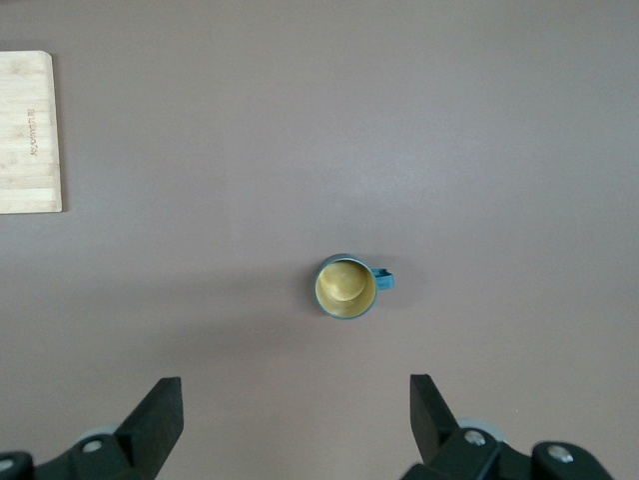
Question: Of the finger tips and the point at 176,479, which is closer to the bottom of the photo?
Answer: The point at 176,479

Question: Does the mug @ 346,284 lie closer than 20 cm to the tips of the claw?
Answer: No

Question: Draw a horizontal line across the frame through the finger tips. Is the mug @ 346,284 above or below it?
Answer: Above

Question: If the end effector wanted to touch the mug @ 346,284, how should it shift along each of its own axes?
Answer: Right 5.3 cm, then down 5.6 cm, then forward 42.6 cm

